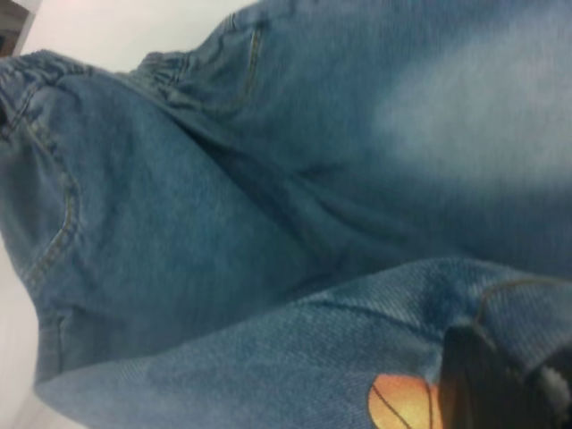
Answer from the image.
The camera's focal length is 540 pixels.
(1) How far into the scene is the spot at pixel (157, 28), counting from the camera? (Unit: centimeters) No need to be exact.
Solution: It's 55cm away.
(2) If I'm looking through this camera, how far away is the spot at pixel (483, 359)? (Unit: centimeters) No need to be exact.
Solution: Maybe 11cm.
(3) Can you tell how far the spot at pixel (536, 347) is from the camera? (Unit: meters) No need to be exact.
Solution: Roughly 0.12m.
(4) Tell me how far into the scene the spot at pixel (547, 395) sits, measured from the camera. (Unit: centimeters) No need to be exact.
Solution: Close to 11cm.
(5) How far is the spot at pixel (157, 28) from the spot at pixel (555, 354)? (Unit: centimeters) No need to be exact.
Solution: About 52cm.
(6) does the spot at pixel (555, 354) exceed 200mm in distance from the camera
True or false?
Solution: False
